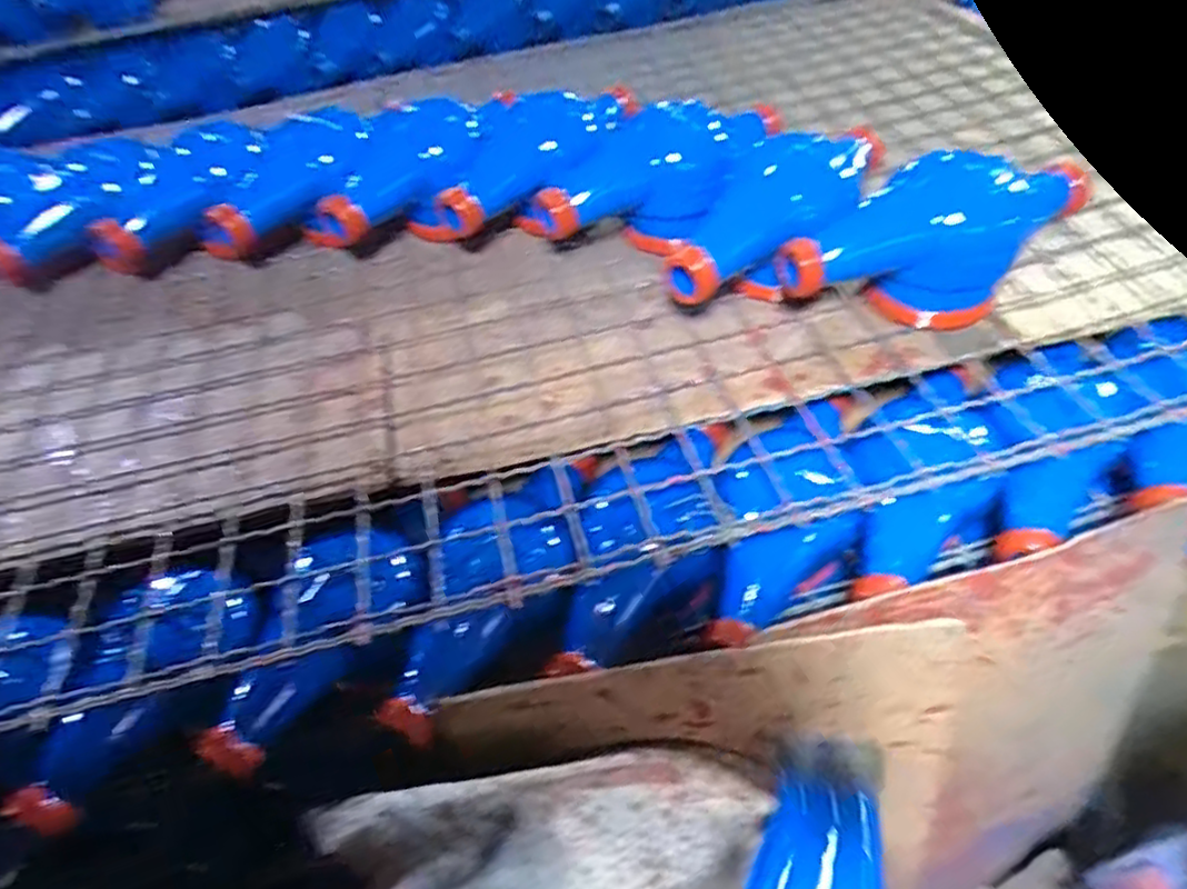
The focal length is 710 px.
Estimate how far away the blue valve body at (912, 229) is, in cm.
43.3
